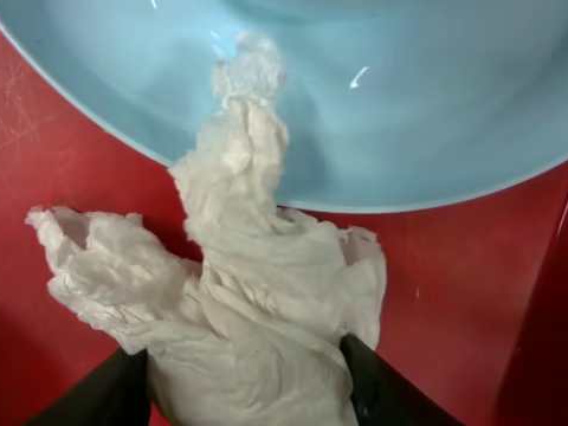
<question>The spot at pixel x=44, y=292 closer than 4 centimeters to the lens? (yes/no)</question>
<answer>no</answer>
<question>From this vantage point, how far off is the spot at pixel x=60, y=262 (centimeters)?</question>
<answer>about 8.0 centimeters</answer>
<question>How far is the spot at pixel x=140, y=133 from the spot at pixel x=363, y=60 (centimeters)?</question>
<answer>about 5.8 centimeters</answer>
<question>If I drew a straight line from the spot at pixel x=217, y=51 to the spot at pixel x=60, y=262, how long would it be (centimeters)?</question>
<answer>about 6.1 centimeters</answer>
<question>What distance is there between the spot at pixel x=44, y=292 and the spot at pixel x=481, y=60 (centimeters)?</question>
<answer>about 12.8 centimeters</answer>
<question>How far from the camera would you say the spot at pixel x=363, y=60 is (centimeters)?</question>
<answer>about 9.9 centimeters</answer>
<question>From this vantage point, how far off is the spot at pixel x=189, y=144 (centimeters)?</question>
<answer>about 8.8 centimeters</answer>
